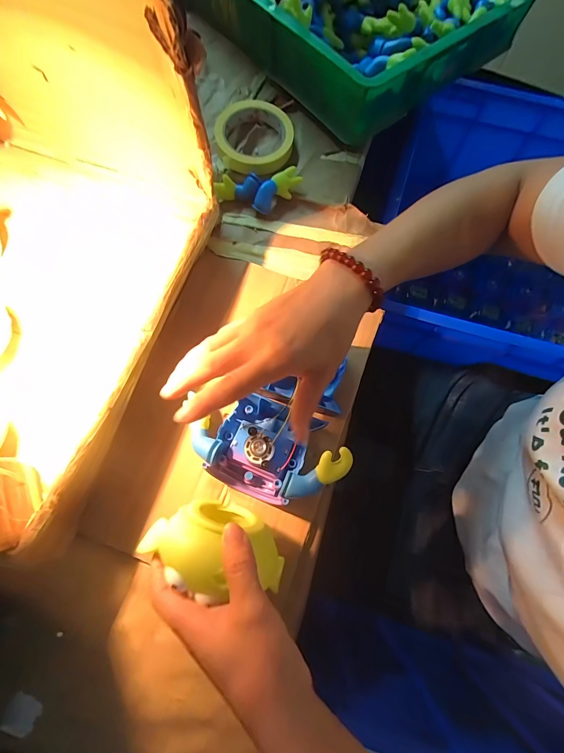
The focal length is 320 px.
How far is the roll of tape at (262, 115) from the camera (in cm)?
42.4
